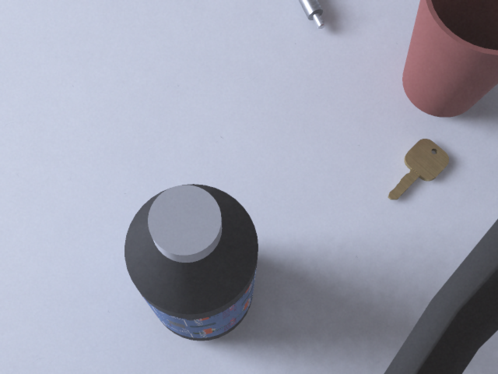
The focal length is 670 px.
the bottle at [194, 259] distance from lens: 27.8cm
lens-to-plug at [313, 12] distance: 46.9cm
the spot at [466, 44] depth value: 35.9cm
